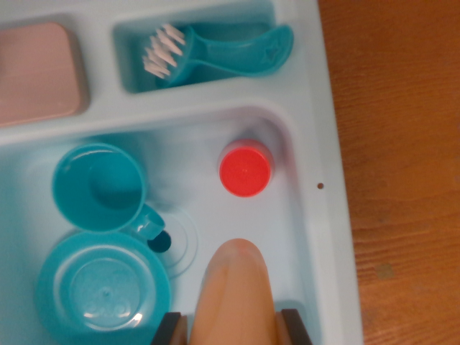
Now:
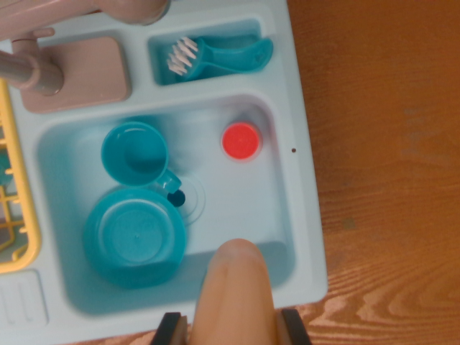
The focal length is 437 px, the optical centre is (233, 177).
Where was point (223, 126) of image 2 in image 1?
[221, 147]
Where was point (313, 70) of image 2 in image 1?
[341, 71]
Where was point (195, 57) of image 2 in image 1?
[181, 53]
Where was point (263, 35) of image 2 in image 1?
[278, 21]
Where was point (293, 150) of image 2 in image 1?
[320, 186]
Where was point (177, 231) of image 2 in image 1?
[159, 287]
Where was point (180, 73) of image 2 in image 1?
[161, 76]
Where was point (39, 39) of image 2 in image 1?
out of view
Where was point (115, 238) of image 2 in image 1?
[77, 294]
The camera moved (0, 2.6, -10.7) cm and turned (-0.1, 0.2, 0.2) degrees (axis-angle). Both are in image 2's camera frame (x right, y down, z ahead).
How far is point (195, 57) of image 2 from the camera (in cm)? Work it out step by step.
In image 1: (181, 53)
Lens distortion: small
Without the rotation = (181, 53) rotated by (0.1, -0.2, -0.2) degrees = (179, 52)
Shift in x = 179 - 195 = -16 px
Pixels from centre = 179 - 233 = -54 px
Depth = (focal length * move right - pixels from centre * move ahead) / shift = (437 * 0 - (-54) * (-10.7)) / (-16) = (0 - 577.8) / (-16) = -577.8 / (-16) = 36.1 cm
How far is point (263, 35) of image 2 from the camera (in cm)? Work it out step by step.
In image 1: (278, 21)
Lens distortion: small
Without the rotation = (278, 21) rotated by (0.1, -0.2, -0.2) degrees = (276, 20)
Shift in y = 20 - 35 = -15 px
Pixels from centre = 20 - 177 = -157 px
Depth = (focal length * move down - pixels from centre * move ahead) / shift = (437 * 2.6 - (-157) * (-10.7)) / (-15) = (1136.2 - 1679.9) / (-15) = -543.7 / (-15) = 36.2 cm
